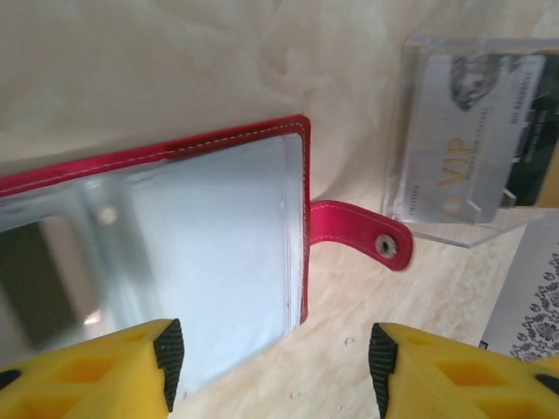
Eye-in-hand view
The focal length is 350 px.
Question: How far forward along the gripper's axis does the card holder near (219, 227) sit relative to the gripper's fingertips?
Answer: 31 millimetres

Question: How far do I shift left or right to line up with the card holder near (219, 227)?
Answer: left 19 millimetres

Question: How far do I need to slide sideways to line up with the grey-silver card near (454, 148)?
Answer: right 94 millimetres

Question: If I want the jaws centered on the grey-silver card near (454, 148) vertically in the wrist view, how far up or down do I go?
Answer: up 23 millimetres

Question: How far must the jaws travel forward to reach the level of the grey-silver card near (454, 148)?
Answer: 108 millimetres

